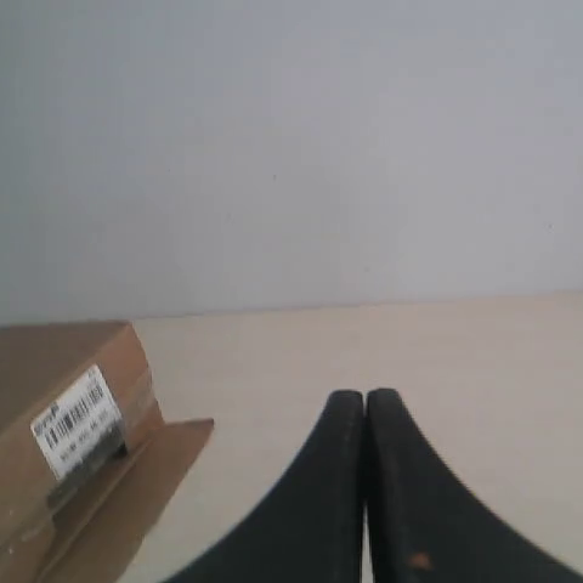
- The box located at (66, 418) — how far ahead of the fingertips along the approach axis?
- around 10.1 in
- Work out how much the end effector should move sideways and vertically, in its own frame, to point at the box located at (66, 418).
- left 7.9 in; down 6.7 in
